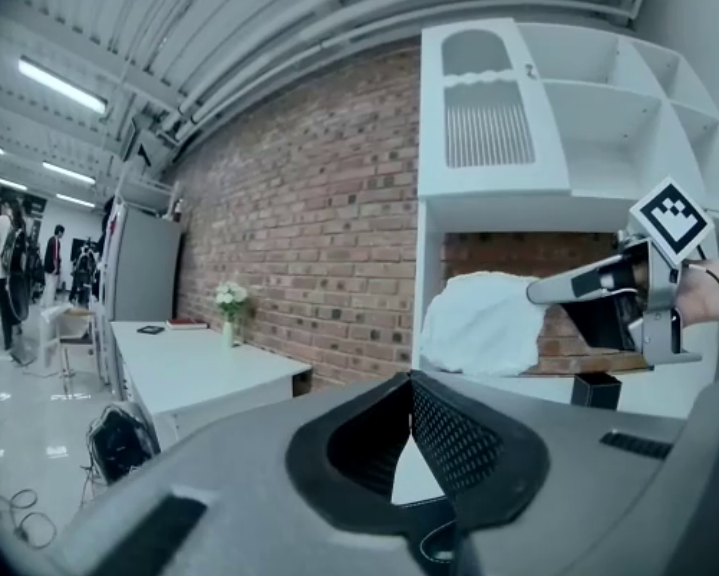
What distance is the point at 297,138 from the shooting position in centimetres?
103.4

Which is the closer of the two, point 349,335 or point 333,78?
point 349,335

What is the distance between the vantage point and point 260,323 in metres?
1.063

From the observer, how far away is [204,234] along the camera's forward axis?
1.453 m

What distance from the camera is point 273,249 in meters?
1.041

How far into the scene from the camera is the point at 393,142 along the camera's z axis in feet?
2.478

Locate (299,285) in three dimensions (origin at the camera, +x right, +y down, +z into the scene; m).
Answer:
(-0.261, -0.010, 0.944)

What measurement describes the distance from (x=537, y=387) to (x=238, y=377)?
92.5 cm

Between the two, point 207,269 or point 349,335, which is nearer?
point 349,335

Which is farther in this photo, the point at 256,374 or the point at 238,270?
the point at 238,270

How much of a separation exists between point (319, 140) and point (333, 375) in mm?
1087

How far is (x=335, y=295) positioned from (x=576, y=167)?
94.9 centimetres

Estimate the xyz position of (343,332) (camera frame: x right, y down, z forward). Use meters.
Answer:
(-0.061, 0.169, 0.829)

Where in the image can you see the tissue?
[481, 323]

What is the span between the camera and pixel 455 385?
0.093 m

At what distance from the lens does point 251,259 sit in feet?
3.685

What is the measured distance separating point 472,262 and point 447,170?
346 mm

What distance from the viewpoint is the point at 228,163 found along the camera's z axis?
1.397 metres
